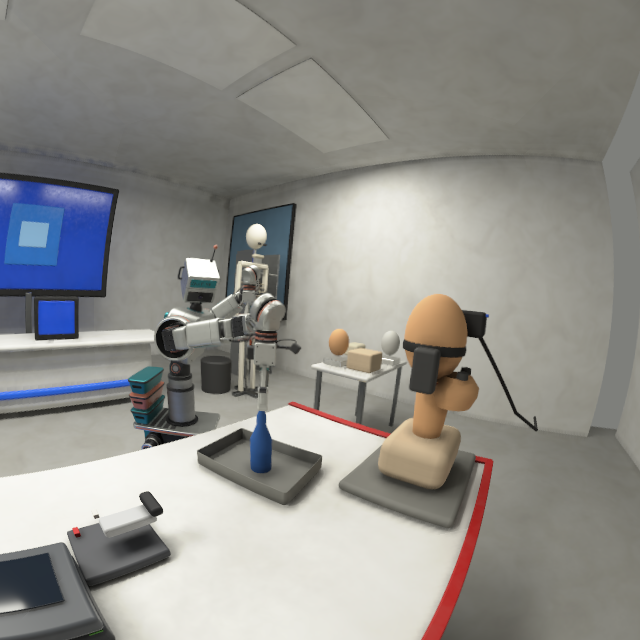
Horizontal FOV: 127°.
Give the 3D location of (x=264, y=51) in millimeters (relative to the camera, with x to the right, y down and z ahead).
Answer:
(-464, -2243, 1633)

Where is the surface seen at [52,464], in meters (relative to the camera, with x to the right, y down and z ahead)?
(-1.972, 1.065, 1.270)

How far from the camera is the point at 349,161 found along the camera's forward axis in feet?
12.606

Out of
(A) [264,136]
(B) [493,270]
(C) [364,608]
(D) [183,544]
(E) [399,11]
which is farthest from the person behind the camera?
(A) [264,136]

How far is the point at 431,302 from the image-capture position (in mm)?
755

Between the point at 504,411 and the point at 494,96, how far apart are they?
3.466 metres

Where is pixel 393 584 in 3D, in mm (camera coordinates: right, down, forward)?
(151, 542, 400)

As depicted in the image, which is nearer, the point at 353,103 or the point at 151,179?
the point at 353,103

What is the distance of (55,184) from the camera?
245.8 centimetres

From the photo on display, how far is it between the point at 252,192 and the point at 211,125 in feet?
8.543

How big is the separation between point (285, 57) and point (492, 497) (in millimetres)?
3895

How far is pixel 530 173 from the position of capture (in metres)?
2.579

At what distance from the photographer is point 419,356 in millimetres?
709

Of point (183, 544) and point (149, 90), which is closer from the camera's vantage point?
point (183, 544)

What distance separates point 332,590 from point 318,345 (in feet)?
13.581

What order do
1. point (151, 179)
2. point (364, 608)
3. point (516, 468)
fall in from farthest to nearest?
1. point (151, 179)
2. point (516, 468)
3. point (364, 608)

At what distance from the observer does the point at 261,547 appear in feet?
1.632

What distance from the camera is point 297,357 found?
4786 mm

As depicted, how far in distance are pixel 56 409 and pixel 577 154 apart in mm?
6586

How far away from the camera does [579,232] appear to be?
229.0 centimetres

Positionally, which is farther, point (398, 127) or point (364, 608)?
point (398, 127)

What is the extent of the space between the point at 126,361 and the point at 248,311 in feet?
7.222

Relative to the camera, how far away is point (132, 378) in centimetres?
128.9
